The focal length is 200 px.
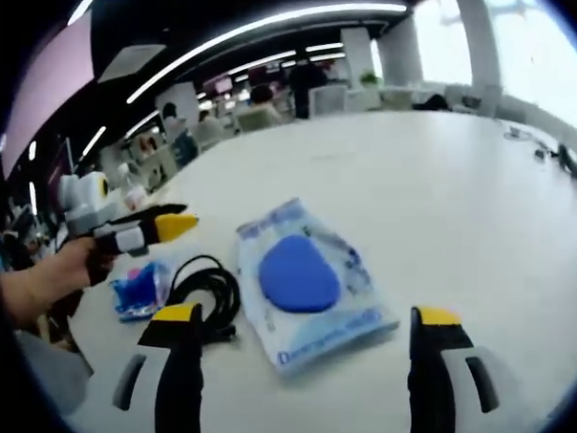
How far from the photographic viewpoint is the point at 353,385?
11.0cm

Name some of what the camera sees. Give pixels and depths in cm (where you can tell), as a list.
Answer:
- person (304, 81): 215.4 cm
- pinkish wall panel (41, 97)

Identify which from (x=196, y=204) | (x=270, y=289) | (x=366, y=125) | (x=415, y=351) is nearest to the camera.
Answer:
(x=415, y=351)

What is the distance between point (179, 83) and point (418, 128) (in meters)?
5.991

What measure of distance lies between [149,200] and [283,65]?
3.331 metres

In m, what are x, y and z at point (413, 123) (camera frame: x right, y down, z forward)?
(0.467, -0.358, 0.605)

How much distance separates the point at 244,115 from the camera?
2.136m

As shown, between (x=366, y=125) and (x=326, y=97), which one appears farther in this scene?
(x=326, y=97)

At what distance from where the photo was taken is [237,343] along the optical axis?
0.166 m

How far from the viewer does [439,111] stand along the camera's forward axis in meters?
1.604

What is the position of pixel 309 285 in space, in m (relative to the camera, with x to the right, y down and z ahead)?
(0.019, 0.067, 0.188)

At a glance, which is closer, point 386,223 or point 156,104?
point 386,223

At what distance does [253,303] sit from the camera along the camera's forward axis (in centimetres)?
18.3

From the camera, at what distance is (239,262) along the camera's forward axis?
235 mm

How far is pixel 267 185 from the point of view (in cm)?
42.8

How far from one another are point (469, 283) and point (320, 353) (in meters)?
0.166

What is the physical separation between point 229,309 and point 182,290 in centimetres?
8.7

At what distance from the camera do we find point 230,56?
3.939 m
